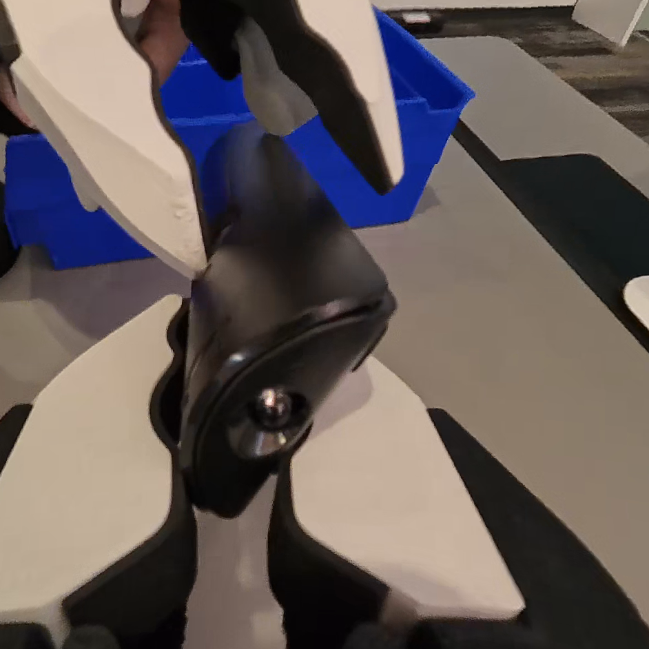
- z offset pixel [210, 122] from pixel [494, 499] (centimetres): 22.5
- farther of pixel [114, 472] and pixel [565, 333]: pixel [565, 333]
- depth of pixel [393, 27] (centimetres): 43.2
- lens-to-pixel [444, 591] distance (centimetres): 6.7
- pixel [47, 249] depth (centimetres): 36.3
